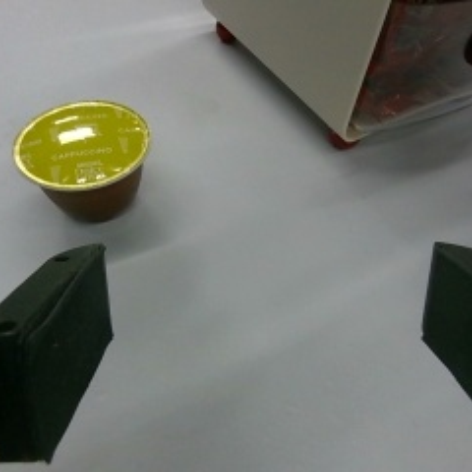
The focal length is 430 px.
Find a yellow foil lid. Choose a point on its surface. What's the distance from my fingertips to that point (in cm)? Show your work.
Where the fingertips would meet: at (270, 264), depth ≈ 11.4 cm
Yellow foil lid: at (81, 144), depth ≈ 16.7 cm
Forward = object depth - fingertip depth = 16.7 - 11.4 = 5.3 cm
Right of the fingertips ≈ -6.9 cm
Down from the fingertips ≈ -4.3 cm
Total distance = √(forward² + right² + down²) = √(5.3² + (-6.9)² + (-4.3)²) = 9.7 cm
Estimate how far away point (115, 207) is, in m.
0.177
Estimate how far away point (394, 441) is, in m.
0.140
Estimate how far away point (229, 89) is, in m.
0.257
